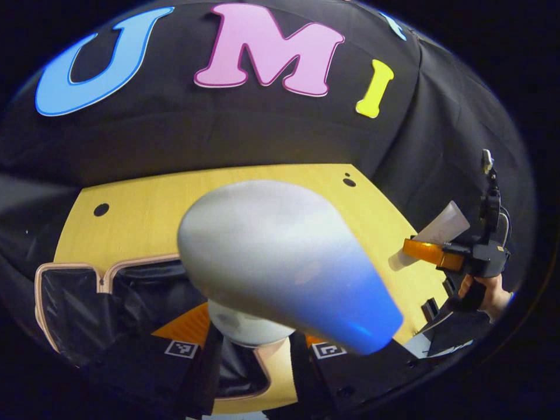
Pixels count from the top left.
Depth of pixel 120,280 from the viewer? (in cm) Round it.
22 cm

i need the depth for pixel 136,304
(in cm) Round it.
22 cm

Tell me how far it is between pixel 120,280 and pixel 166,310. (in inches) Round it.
4 in

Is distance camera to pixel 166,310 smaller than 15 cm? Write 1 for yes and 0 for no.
0

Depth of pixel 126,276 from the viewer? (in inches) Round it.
9 in

